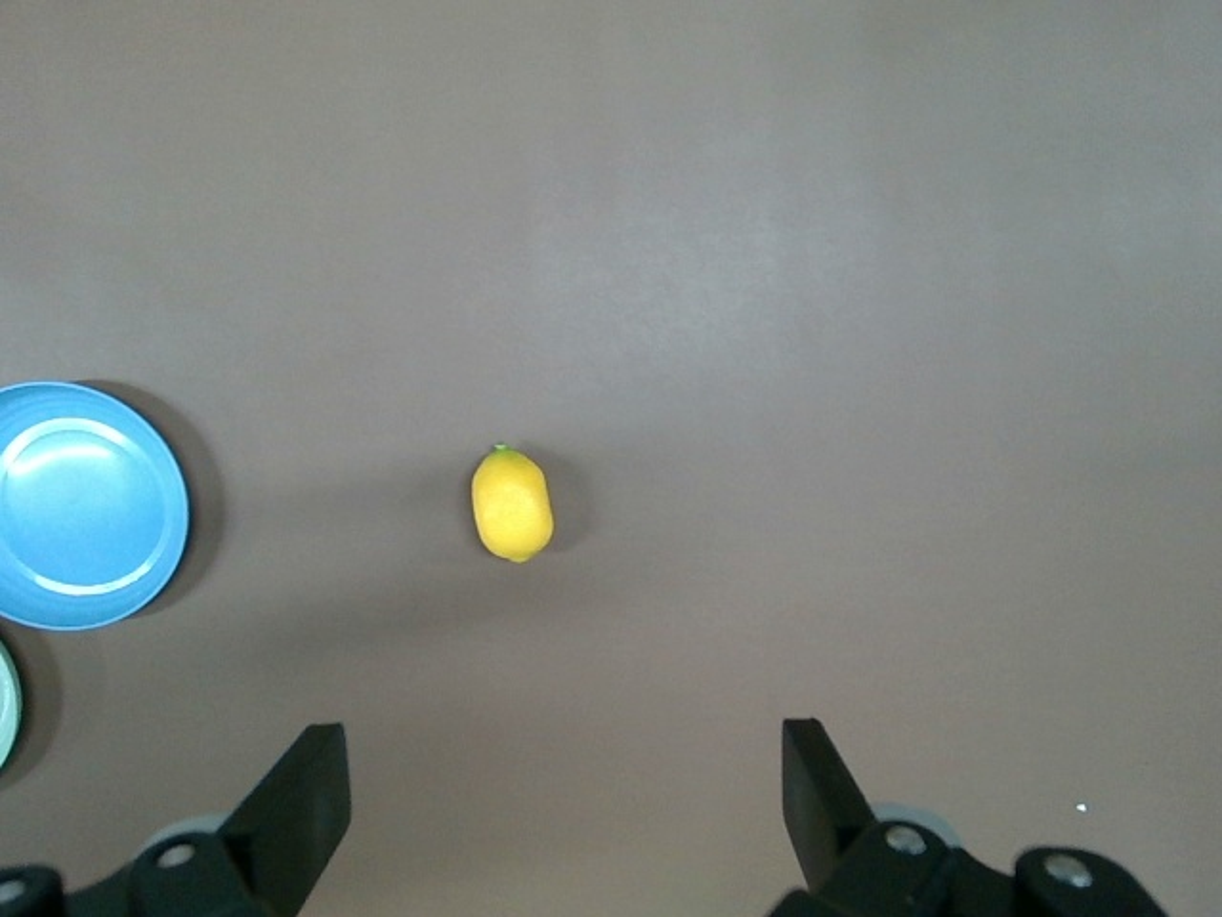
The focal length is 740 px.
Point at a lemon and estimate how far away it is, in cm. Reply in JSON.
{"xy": [510, 505], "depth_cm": 53.9}
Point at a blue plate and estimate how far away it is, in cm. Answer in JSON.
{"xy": [90, 478], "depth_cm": 57.9}
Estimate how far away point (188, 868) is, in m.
0.100
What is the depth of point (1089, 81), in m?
0.586
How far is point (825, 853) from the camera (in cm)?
11.9
